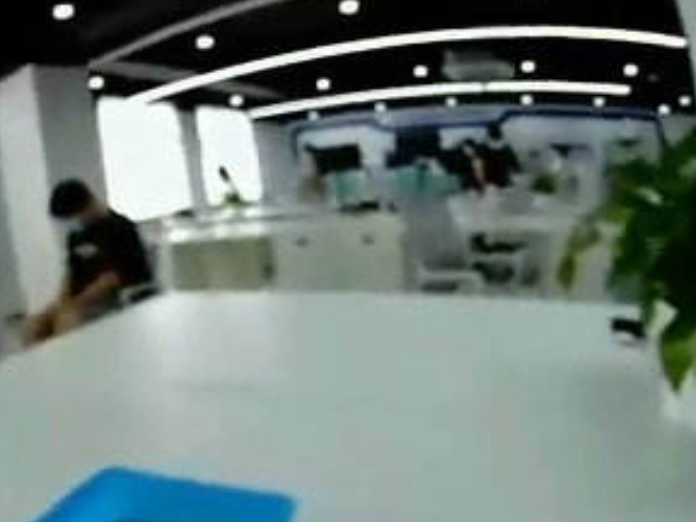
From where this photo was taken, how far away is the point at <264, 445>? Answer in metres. 0.503
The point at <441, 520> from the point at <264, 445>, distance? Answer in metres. 0.214
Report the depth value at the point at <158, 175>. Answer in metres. 5.099
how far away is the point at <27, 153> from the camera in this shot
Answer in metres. 3.294
